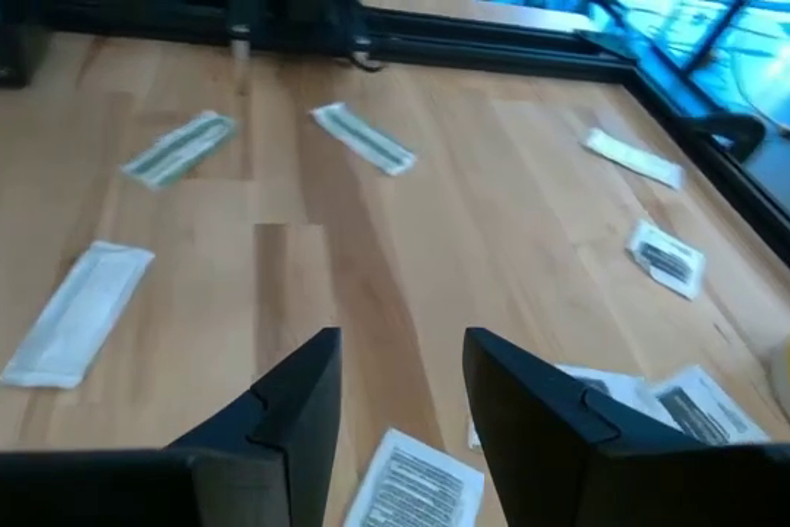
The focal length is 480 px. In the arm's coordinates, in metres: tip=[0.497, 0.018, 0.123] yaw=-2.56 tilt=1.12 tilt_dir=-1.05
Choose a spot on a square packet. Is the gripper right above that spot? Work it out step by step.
Square packet: at (404, 479)
Spot straight below the gripper: (348, 509)
Offset right in the image ≈ 0.025 m
Offset up in the image ≈ 0.014 m
Image right, in the arm's axes = (cos(yaw), sin(yaw)) = (cos(-2.56), sin(-2.56)) = (-0.836, -0.549)
Image up, in the arm's axes = (-sin(yaw), cos(yaw)) = (0.549, -0.836)
Move = offset right × image right + offset up × image up = 0.025 × (-0.836, -0.549) + 0.014 × (0.549, -0.836) = (-0.013, -0.025) m
Goal = tip + move = (0.497, 0.018) + (-0.013, -0.025) = (0.484, -0.007) m
Distance to move = √((-0.013)² + (-0.025)²) = 0.028 m
Lined up (within 0.02 m)? 0.028 ≥ 0.02, so no
